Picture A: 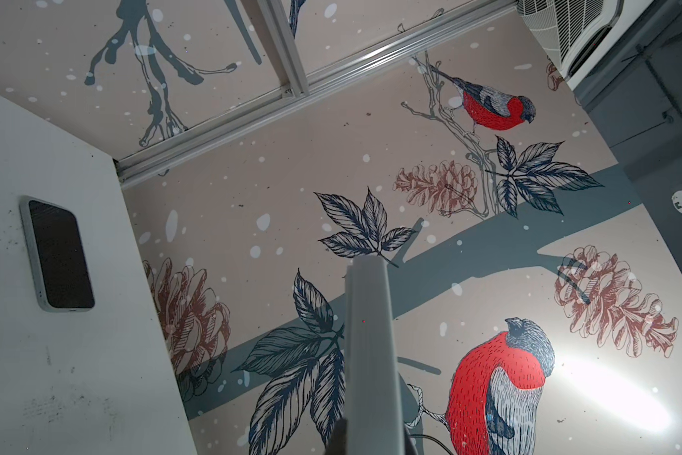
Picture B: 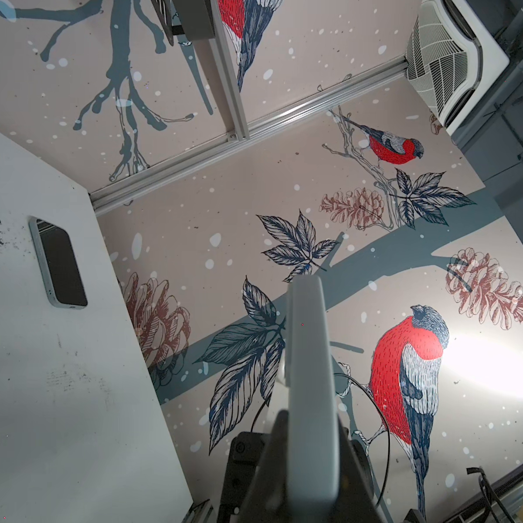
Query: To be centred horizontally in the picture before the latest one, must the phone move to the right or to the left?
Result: right
